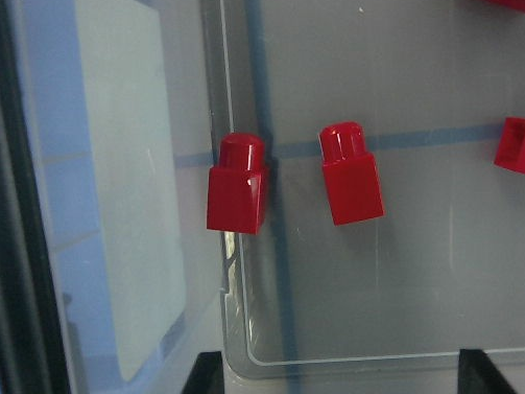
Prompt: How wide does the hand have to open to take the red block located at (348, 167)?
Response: 3.0 centimeters

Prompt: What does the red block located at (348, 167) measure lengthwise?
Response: 5.7 centimeters

